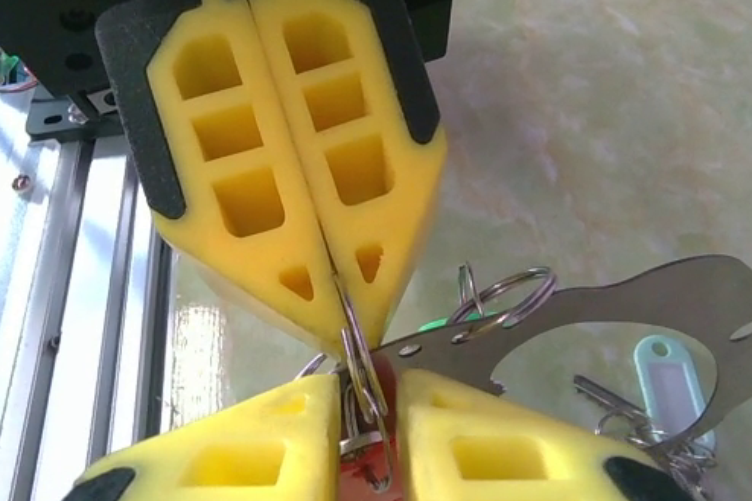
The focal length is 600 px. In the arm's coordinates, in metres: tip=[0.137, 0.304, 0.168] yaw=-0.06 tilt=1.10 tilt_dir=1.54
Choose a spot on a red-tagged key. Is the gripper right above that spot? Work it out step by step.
Red-tagged key: at (366, 489)
Where the gripper would land: (368, 400)
Error right in the image ~ -0.001 m
Error up in the image ~ -0.009 m
Image right, in the arm's axes = (cos(yaw), sin(yaw)) = (cos(-0.06), sin(-0.06)) = (0.998, -0.060)
Image up, in the arm's axes = (-sin(yaw), cos(yaw)) = (0.060, 0.998)
Move = error right * image right + error up * image up = -0.001 * (0.998, -0.060) + (-0.009) * (0.060, 0.998) = (-0.002, -0.009) m
Goal = tip + move = (0.137, 0.304) + (-0.002, -0.009) = (0.135, 0.295) m
Length of the move = sqrt((-0.002)**2 + (-0.009)**2) = 0.009 m
Lined up (within 0.02 m)? 0.009 < 0.02, so yes
